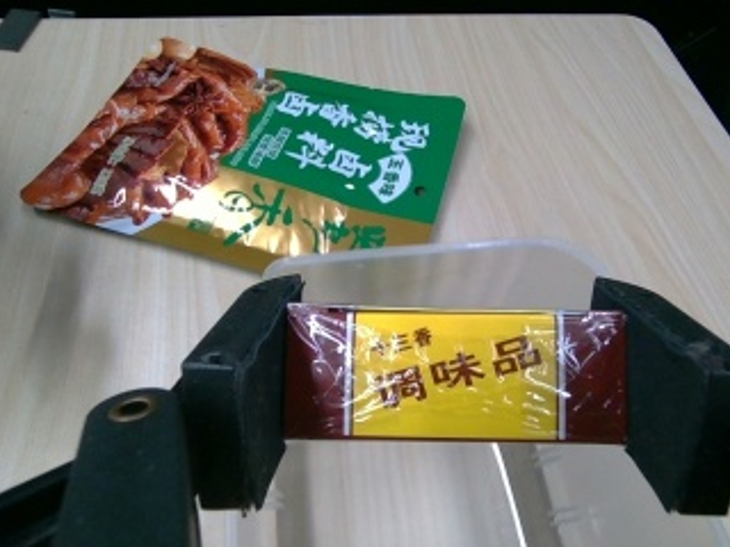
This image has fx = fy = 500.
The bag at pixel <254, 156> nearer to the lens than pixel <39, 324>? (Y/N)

N

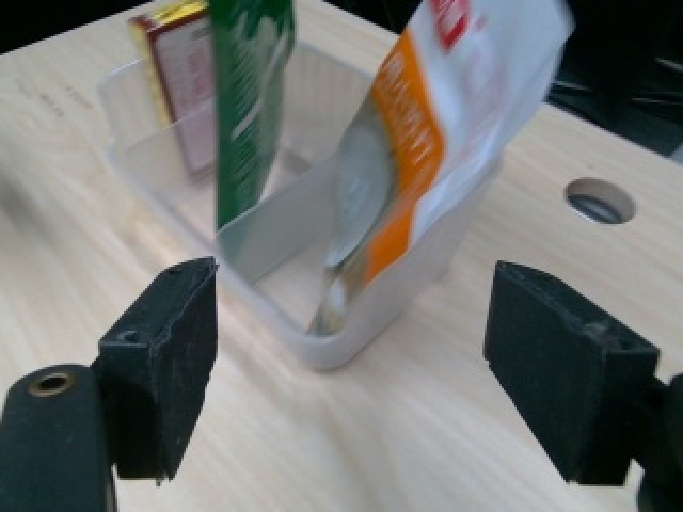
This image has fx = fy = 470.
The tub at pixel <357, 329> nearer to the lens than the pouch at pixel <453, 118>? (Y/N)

N

